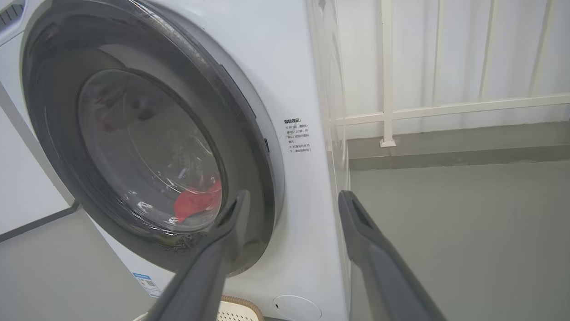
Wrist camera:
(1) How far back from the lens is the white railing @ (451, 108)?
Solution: 91.2 cm
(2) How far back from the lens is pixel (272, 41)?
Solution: 24.1 cm
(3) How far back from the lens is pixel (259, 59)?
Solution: 25.4 cm
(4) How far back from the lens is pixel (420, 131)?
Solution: 106.8 cm
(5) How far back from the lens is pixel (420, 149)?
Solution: 97.9 cm
